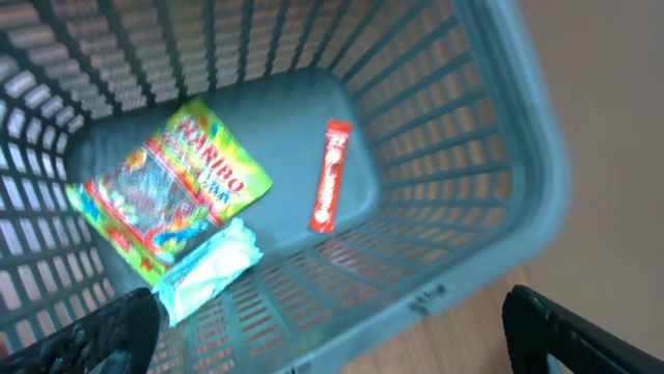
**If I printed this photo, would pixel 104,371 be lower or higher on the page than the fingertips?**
lower

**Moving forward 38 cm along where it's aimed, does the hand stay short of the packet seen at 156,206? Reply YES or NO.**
NO

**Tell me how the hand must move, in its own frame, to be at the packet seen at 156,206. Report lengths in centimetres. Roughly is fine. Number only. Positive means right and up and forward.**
-19, -11, 25

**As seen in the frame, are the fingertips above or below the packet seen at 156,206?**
below

